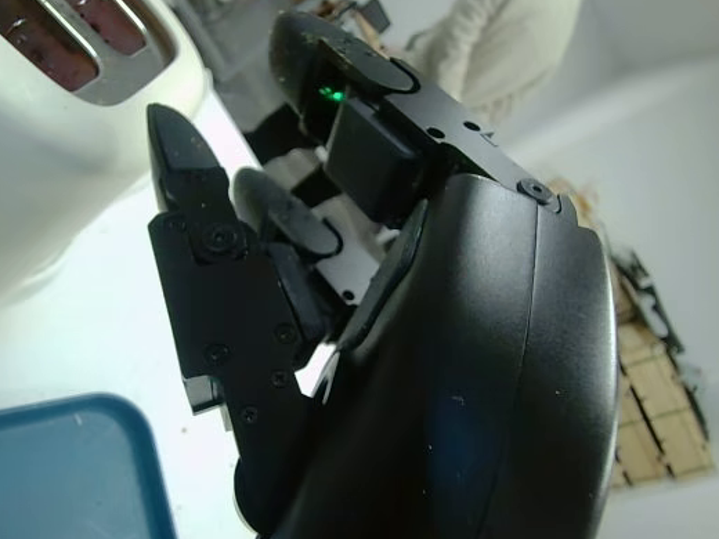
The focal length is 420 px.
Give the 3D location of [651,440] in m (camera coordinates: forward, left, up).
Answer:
(2.617, -1.739, -1.020)

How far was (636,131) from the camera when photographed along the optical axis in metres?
2.986

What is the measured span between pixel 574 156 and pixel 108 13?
341.9 centimetres

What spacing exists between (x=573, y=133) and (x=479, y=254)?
3531 millimetres

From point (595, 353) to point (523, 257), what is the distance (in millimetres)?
17

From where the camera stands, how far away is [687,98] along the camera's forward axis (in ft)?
9.475

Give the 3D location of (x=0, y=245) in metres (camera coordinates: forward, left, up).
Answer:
(0.122, 0.113, 0.008)

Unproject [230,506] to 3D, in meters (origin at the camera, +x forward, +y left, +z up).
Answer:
(0.289, 0.092, -0.169)

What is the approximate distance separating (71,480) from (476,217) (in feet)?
0.802

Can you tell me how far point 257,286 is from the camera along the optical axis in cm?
7.7

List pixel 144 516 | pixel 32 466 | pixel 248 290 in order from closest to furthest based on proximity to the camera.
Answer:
pixel 248 290 → pixel 32 466 → pixel 144 516

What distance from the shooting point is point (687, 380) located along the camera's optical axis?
2656 millimetres

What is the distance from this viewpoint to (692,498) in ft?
8.598

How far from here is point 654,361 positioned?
2538mm

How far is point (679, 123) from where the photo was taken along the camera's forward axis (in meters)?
2.904

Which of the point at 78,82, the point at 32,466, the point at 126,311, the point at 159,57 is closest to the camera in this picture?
the point at 78,82

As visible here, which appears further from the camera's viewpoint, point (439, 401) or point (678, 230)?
point (678, 230)

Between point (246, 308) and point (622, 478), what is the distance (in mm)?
3383

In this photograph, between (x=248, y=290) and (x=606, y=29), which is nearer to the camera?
(x=248, y=290)

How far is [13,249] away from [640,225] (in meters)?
3.460

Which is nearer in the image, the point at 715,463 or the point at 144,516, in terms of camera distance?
the point at 144,516

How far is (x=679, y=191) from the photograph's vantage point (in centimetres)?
289.9

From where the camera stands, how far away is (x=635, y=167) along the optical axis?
9.765 feet
